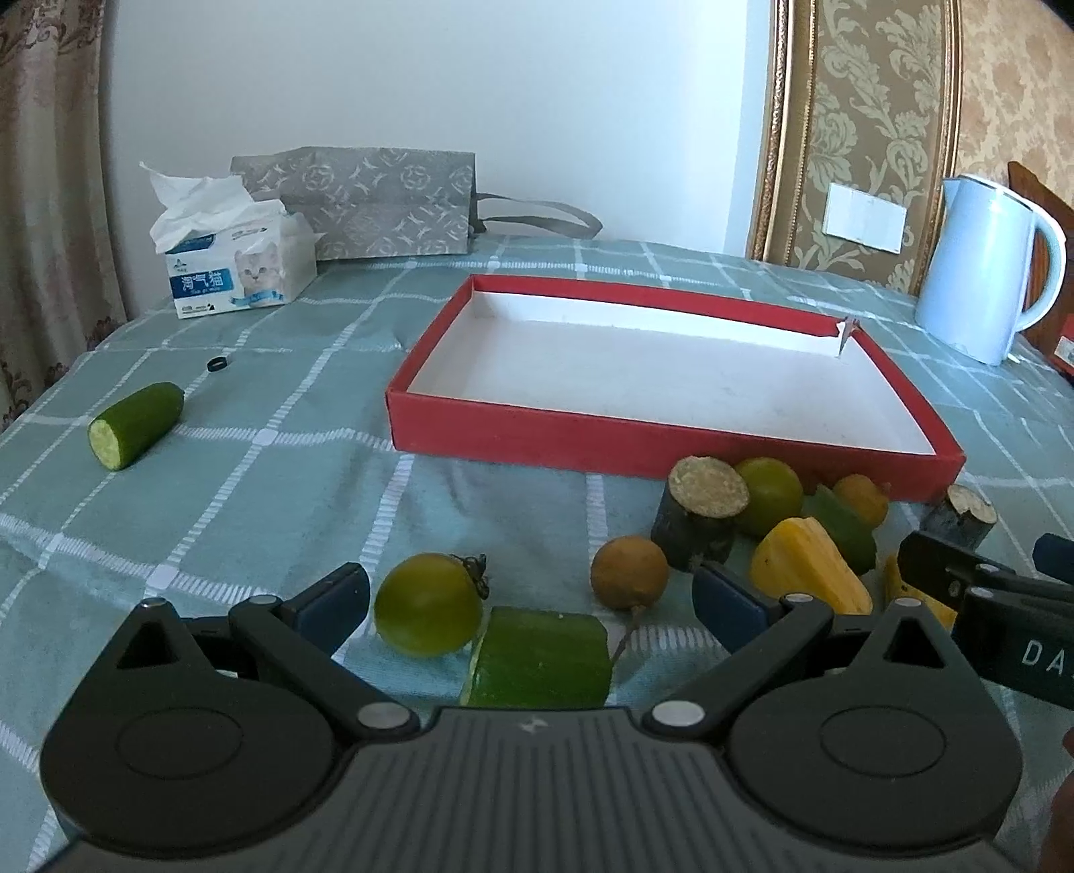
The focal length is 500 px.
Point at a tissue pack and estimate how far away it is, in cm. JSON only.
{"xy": [252, 264], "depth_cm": 37.9}
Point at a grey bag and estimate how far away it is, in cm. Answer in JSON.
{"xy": [374, 201], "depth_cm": 48.4}
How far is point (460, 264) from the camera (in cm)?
50.4
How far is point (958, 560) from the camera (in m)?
0.116
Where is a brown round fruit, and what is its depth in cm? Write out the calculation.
Pixel: (628, 574)
Opposite edges: (591, 572), (668, 572)
Apparent size = 668 - 591 = 77 px
True size ≈ 2.8 cm
Depth = focal length · true size / apparent size = 500 · 2.8 / 77 = 18.2 cm
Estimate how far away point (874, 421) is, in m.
0.292
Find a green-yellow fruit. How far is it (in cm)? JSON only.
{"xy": [427, 608], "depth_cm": 14.1}
